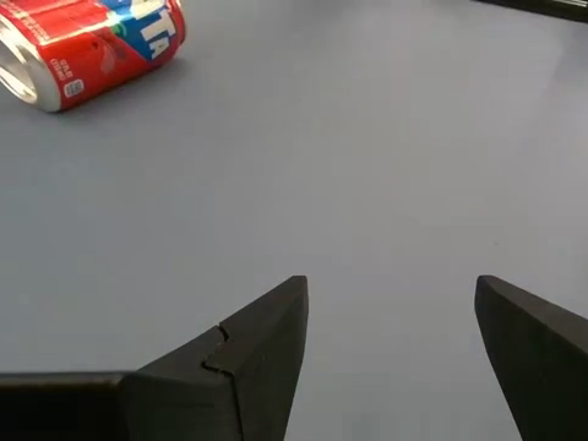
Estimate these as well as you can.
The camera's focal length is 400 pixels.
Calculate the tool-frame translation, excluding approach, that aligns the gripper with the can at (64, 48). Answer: 20.0 cm to the left; 7.7 cm up
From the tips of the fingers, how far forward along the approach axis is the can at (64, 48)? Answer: about 18.2 cm
